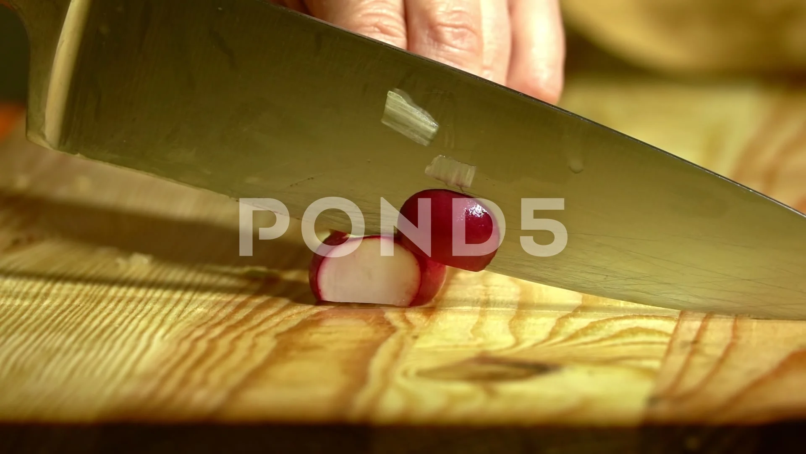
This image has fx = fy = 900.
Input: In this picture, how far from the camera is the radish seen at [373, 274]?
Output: 17.5 cm.
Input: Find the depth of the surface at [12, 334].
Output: 16.1 cm.
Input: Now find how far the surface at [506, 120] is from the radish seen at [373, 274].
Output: 3.9 cm.
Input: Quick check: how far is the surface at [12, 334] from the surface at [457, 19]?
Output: 10.4 cm.
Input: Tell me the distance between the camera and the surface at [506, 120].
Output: 16.6 cm.
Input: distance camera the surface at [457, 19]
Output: 18.5 cm.
